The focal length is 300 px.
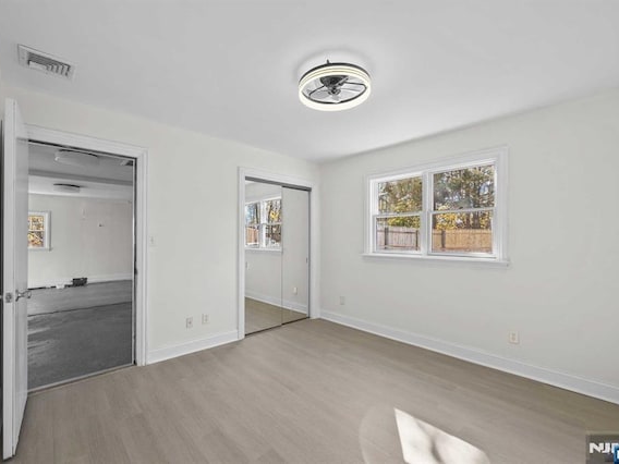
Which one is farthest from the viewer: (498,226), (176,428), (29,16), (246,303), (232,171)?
(246,303)

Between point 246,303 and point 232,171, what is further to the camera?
point 246,303

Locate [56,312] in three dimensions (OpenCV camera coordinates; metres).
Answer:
(-4.27, 1.35, 5.00)

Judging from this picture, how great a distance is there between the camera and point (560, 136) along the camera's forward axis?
8.93 feet

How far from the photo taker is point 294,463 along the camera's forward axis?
1.75 metres

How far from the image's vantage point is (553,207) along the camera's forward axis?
9.05 feet

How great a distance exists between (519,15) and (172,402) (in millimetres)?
3472

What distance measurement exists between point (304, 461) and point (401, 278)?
8.38 ft

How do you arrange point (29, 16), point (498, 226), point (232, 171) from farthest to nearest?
point (232, 171) → point (498, 226) → point (29, 16)

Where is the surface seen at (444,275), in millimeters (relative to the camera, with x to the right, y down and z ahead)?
(1558, 499, 3488)

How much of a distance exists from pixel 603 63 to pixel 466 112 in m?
0.94

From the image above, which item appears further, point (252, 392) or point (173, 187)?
point (173, 187)

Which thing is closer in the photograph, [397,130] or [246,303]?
[397,130]

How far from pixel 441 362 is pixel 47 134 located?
4374 millimetres

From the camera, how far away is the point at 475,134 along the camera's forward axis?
3.25 meters

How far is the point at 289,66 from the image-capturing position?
2.14 meters

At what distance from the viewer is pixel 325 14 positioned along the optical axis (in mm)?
1645

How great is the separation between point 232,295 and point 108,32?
9.38 ft

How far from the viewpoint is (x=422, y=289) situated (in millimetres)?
3676

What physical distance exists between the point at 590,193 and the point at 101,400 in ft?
14.5

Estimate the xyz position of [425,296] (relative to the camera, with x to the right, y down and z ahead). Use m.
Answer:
(1.40, 0.79, 3.64)

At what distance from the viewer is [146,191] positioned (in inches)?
122

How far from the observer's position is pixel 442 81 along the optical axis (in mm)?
2318
